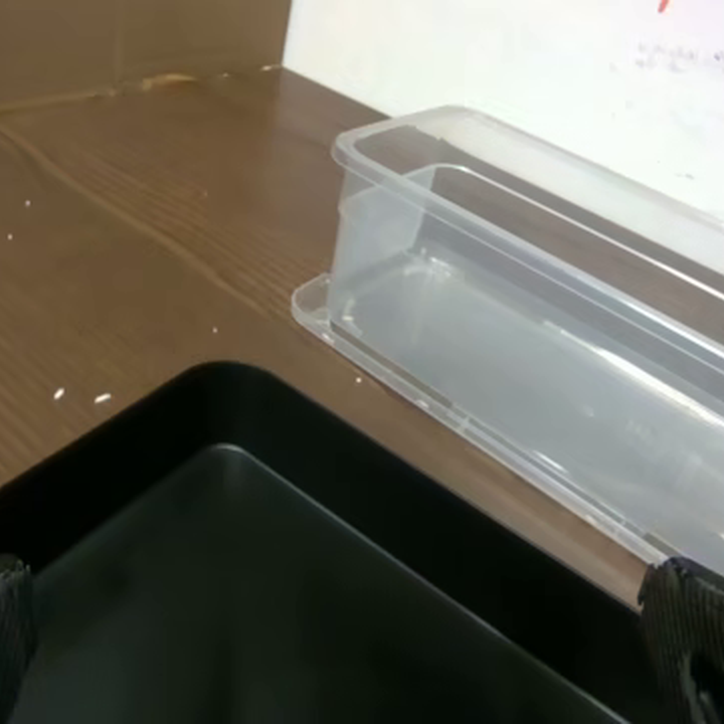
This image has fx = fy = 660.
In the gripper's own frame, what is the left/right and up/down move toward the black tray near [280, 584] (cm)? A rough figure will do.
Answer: 2 cm left, then 11 cm down
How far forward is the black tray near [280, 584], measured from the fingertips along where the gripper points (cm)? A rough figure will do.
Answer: 11 cm
